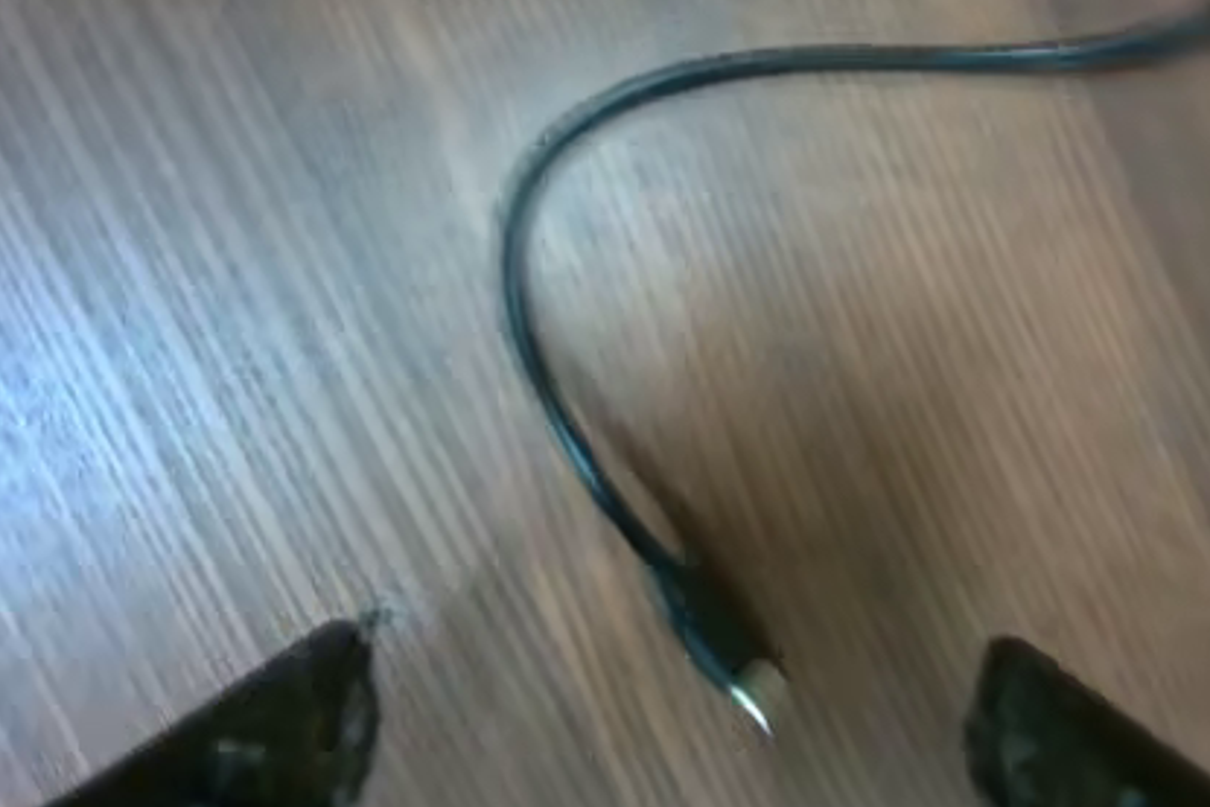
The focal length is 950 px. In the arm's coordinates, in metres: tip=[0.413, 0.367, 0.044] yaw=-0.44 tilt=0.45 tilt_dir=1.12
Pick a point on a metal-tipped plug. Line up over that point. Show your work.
Metal-tipped plug: pixel (730, 665)
Spot straight below the gripper: (677, 565)
Error right in the picture ~ 0.008 m
Error up in the picture ~ -0.015 m
Picture right, in the arm's axes = (cos(yaw), sin(yaw)) = (cos(-0.44), sin(-0.44)) = (0.905, -0.426)
Picture up, in the arm's axes = (-sin(yaw), cos(yaw)) = (0.426, 0.905)
Move = error right * picture right + error up * picture up = 0.008 * (0.905, -0.426) + (-0.015) * (0.426, 0.905) = (0.001, -0.017) m
Target = tip + move = (0.413, 0.367) + (0.001, -0.017) = (0.414, 0.350) m
Length of the move = sqrt(0.001**2 + (-0.017)**2) = 0.017 m
Lined up before moving (within 0.02 m)? 0.017 < 0.02, so yes
